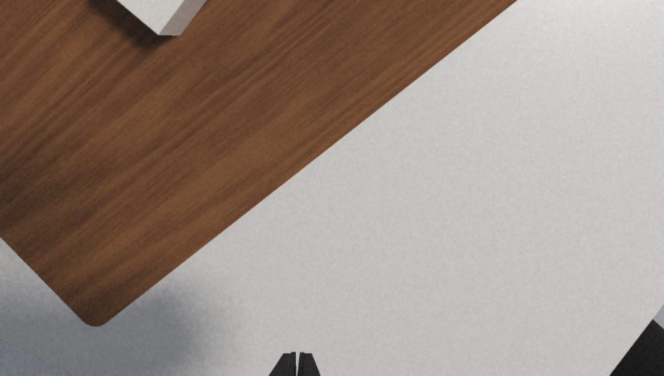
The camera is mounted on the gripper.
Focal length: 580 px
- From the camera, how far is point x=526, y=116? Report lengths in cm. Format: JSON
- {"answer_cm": 30.6}
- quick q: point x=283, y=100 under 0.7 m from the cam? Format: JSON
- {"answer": true}
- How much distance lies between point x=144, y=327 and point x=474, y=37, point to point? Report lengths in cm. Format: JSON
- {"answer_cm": 24.8}
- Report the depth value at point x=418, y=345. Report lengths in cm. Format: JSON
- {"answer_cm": 34.0}
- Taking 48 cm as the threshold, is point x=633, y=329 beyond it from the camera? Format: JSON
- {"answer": false}
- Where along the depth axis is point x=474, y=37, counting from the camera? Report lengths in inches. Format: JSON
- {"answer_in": 11.7}
